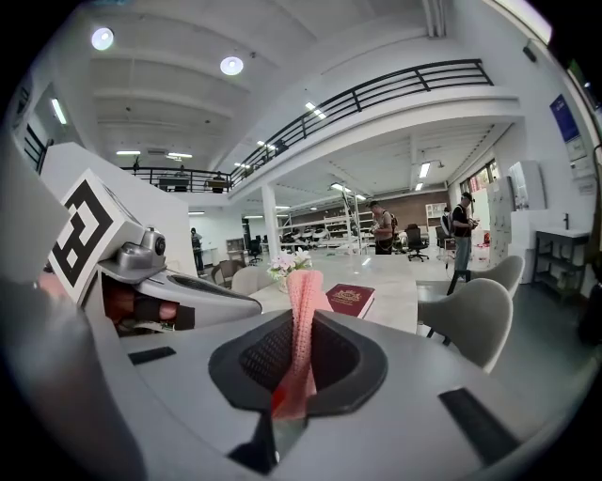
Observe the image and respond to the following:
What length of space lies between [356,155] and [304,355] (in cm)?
375.2

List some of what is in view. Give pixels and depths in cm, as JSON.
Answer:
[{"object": "pink cloth", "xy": [303, 310], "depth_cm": 9.0}]

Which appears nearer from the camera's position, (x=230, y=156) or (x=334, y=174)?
(x=334, y=174)

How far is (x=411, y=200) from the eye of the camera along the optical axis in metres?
4.540

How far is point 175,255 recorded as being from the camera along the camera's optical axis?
8.295ft

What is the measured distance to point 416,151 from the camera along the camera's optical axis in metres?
2.334

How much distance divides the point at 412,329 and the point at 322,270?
2.202 ft

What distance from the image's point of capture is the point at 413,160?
2.732m

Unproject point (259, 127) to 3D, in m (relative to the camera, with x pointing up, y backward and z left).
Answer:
(3.069, -3.185, 1.223)

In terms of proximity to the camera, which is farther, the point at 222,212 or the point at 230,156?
the point at 222,212

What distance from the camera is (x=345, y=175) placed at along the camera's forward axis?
3975 millimetres

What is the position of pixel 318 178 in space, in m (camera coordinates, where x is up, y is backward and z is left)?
(1.837, -4.028, -0.433)

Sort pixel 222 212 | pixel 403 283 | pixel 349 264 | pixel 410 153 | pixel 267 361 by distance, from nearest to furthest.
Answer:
pixel 267 361 < pixel 403 283 < pixel 349 264 < pixel 410 153 < pixel 222 212

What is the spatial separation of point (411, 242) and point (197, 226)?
7239 millimetres

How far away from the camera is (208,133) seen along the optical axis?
329.8cm

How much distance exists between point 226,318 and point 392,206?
20.542 feet

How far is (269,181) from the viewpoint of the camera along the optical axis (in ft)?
11.410

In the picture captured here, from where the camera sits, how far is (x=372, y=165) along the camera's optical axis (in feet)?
11.219
